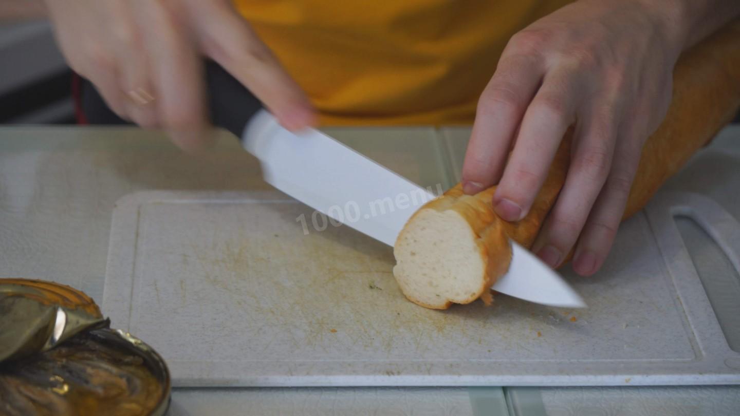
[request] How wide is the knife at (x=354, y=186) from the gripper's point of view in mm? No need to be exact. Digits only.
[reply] 37
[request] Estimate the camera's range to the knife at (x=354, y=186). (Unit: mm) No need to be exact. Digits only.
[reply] 574
